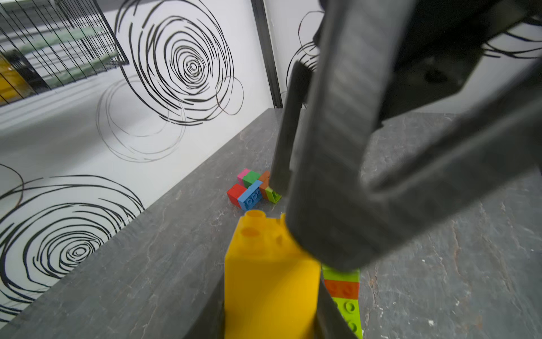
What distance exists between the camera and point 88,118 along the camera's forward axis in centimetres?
40.2

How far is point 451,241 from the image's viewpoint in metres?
0.258

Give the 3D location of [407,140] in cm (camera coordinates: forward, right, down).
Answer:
(42.6, 31.0, -6.3)

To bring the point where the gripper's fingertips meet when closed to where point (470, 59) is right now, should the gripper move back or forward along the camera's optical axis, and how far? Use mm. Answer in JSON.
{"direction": "back", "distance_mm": 23}

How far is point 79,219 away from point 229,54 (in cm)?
59.2

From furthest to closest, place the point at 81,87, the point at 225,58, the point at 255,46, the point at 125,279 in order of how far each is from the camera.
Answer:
the point at 255,46
the point at 225,58
the point at 81,87
the point at 125,279

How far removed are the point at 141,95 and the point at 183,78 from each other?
0.124 m

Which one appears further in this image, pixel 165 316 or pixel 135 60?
pixel 135 60

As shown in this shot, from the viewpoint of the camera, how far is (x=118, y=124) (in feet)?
1.453

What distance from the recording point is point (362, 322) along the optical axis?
22.4 centimetres

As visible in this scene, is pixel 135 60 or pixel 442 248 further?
pixel 135 60

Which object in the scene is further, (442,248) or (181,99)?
(181,99)

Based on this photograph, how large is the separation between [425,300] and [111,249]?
0.580 meters

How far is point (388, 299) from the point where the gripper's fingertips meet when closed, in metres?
0.223

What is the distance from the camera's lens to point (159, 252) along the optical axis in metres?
0.386

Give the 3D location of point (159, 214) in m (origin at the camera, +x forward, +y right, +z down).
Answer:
(0.474, -0.276, 0.104)

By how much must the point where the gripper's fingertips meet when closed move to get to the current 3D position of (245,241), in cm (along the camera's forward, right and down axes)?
(-2.6, -0.9, -2.6)

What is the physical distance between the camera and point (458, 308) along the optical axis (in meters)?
0.210

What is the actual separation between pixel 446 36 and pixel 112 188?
591 millimetres

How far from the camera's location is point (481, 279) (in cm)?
22.3

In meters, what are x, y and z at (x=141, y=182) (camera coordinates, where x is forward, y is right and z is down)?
(0.498, -0.335, 0.031)

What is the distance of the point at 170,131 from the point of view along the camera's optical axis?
1.743 ft

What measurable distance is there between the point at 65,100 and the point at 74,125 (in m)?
0.045

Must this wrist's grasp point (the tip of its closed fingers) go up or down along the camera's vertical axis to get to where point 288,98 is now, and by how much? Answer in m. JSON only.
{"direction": "up", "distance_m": 0.093}

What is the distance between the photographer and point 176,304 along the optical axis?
0.299 meters

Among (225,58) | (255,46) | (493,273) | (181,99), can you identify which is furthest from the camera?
(255,46)

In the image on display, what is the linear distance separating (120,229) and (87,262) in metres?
0.081
